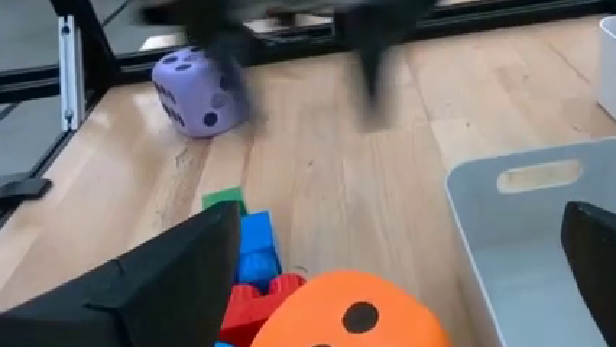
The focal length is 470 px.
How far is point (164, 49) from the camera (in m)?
0.706
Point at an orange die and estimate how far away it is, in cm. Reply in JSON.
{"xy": [346, 334], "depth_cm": 21.1}
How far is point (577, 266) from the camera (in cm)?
10.0
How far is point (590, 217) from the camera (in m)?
0.096
